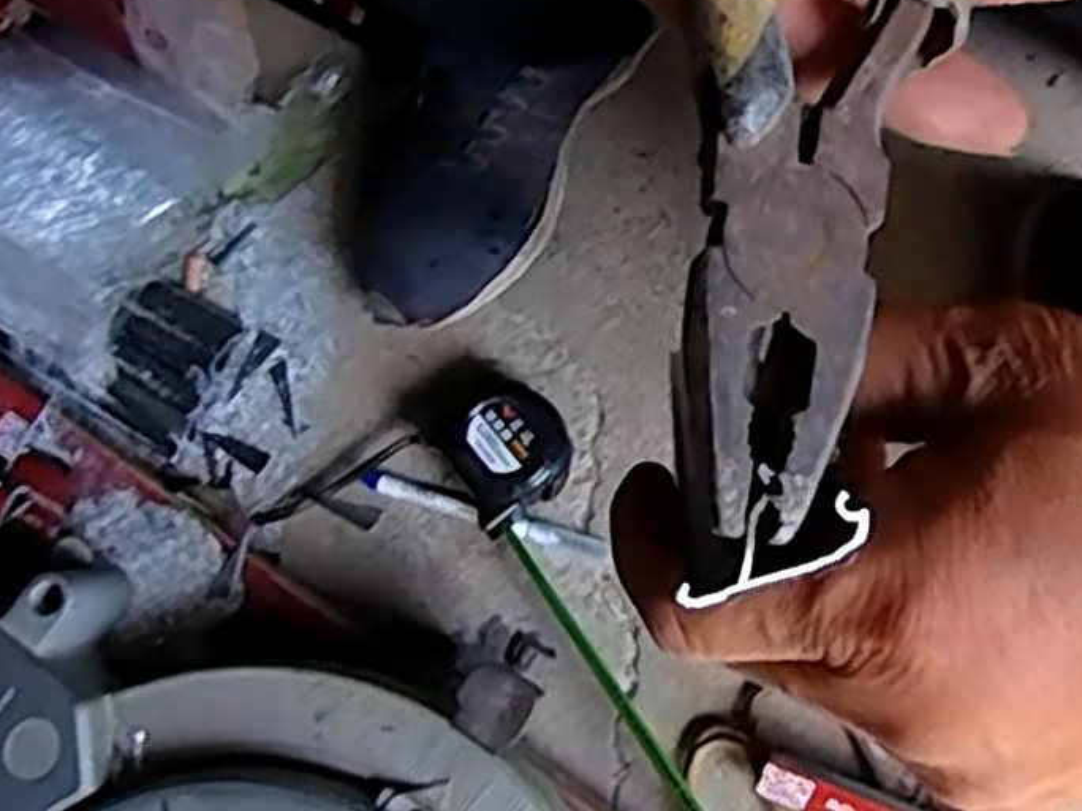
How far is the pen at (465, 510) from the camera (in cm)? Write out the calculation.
Opposite edges: (363, 477), (610, 554)
Real size across the line of sight ≈ 14.1 cm
Size in pixels = √((610 - 363)² + (554 - 477)²) = 259 px
Focal length ≈ 1180 px
Distance from the camera = focal length · real size / size in pixels = 1180 · 14.1 / 259 = 64.2 cm
